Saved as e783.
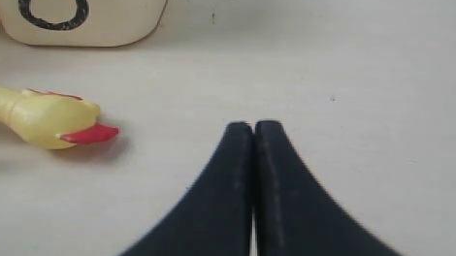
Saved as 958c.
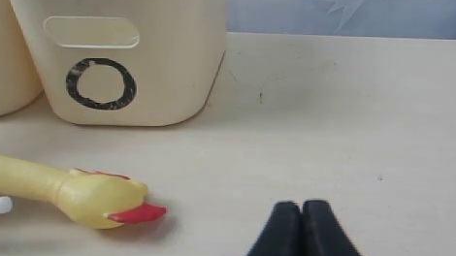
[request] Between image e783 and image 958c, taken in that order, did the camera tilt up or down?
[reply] up
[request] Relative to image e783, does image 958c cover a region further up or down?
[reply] up
